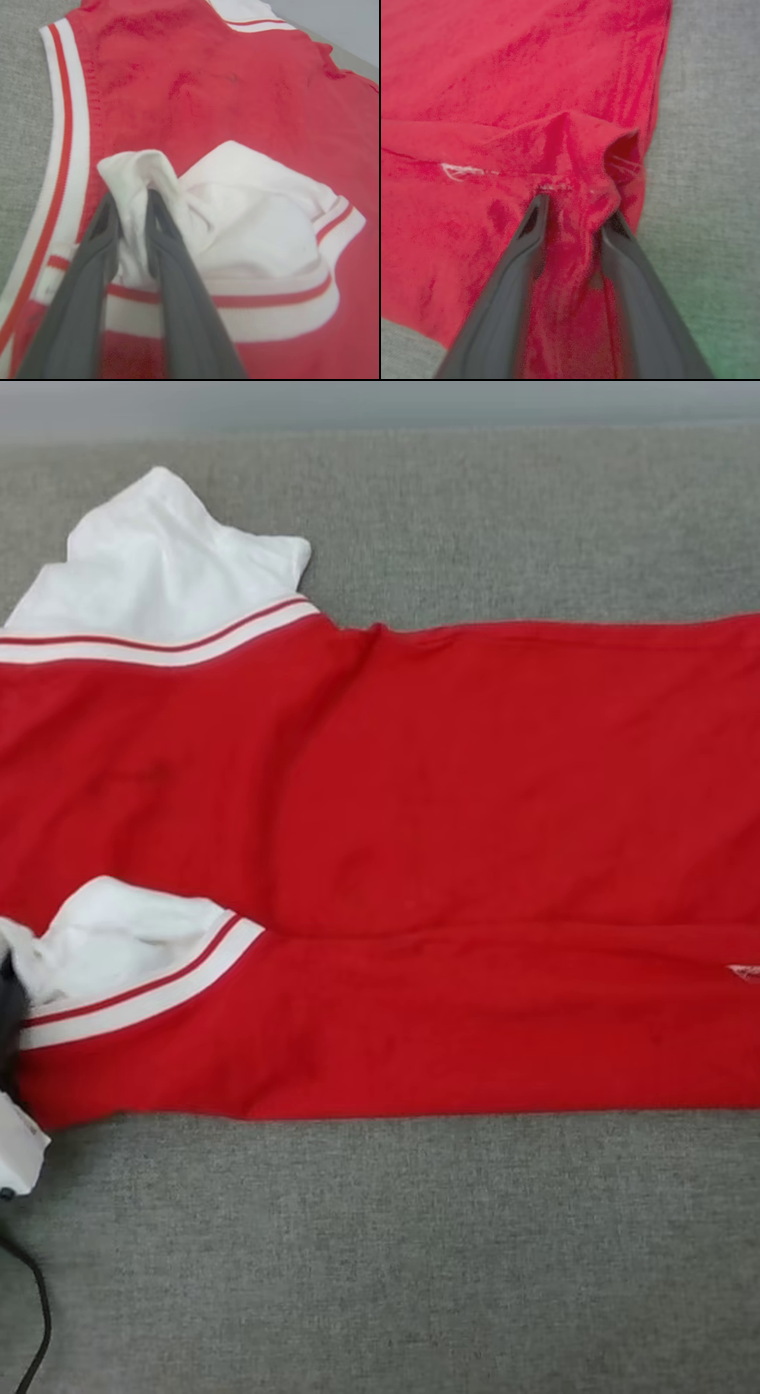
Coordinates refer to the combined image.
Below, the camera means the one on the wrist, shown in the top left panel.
[request] For this image, determine the depth of the bunched white sleeve seen at <233, 220>. (Unit: m)
[reply] 0.113
[request] Is the spot at pixel <115, 78> set back farther from the camera than the spot at pixel <108, 260>?
[reply] yes
[request] Distance from the bunched white sleeve seen at <233, 220> to the spot at pixel <115, 78> in m?
[reply] 0.084
[request] Work out how far the spot at pixel <141, 84> is from the spot at pixel <44, 286>. (Unit: m)
[reply] 0.097
[request] camera to the spot at pixel <87, 177> distance pls
(Unit: m)
[reply] 0.100
[request] Report the depth value at the spot at pixel <56, 80>. (Unit: m)
[reply] 0.111
